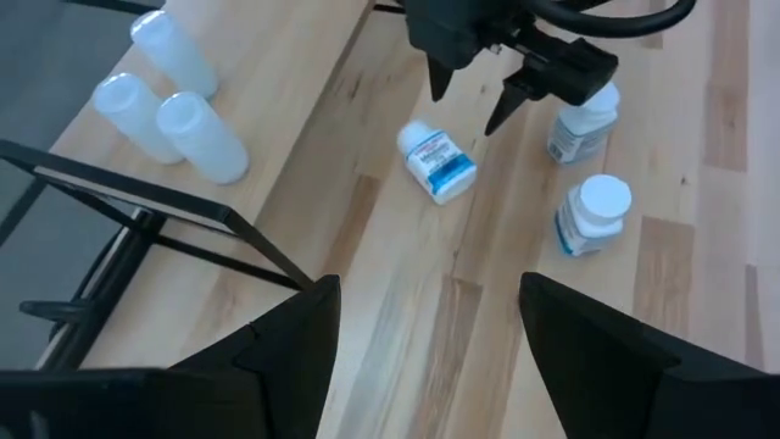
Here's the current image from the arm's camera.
- side shift to align with the small pale-capped medicine bottle at pixel column 594, row 207 (inches; use signs: + is left): -5.8
- the small pale-capped medicine bottle at pixel column 594, row 207 ahead of fingertips along the tool axis (inches): 7.9
